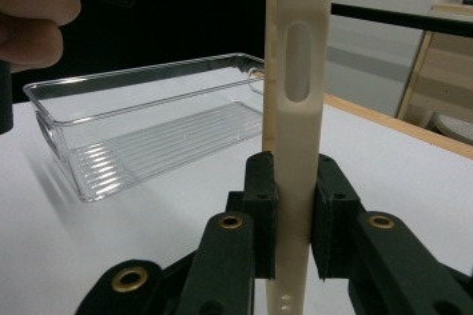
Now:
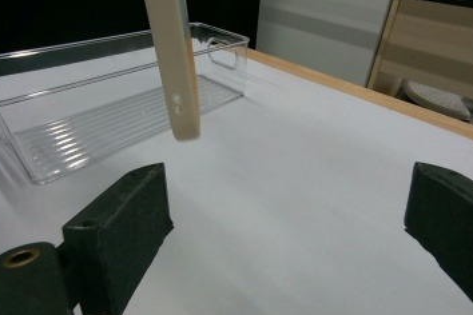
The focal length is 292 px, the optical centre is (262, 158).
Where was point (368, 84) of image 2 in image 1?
[397, 116]
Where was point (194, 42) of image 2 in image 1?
[235, 71]
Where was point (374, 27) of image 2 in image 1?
[406, 60]
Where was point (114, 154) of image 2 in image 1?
[156, 176]
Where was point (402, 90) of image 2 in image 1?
[432, 122]
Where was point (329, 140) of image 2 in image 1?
[369, 173]
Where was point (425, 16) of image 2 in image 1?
[458, 51]
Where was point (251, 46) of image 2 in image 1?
hidden
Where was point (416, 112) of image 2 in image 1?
[457, 148]
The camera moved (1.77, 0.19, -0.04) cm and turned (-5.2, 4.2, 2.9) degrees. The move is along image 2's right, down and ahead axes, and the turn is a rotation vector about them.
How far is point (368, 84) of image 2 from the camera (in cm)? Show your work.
Same point in image 1: (397, 116)
Lens distortion: small
With the camera's turn undone = (397, 116) rotated by (5.2, -4.2, -2.9) degrees = (371, 84)
Disparity in x = 371 - 368 = 3 px, too small to triangulate
Depth ~ 145.9 cm
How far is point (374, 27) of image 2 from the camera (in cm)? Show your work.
Same point in image 1: (406, 60)
Lens distortion: small
With the camera's turn undone = (406, 60) rotated by (5.2, -4.2, -2.9) degrees = (379, 27)
Disparity in x = 379 - 374 = 5 px, too small to triangulate
Depth ~ 129.7 cm
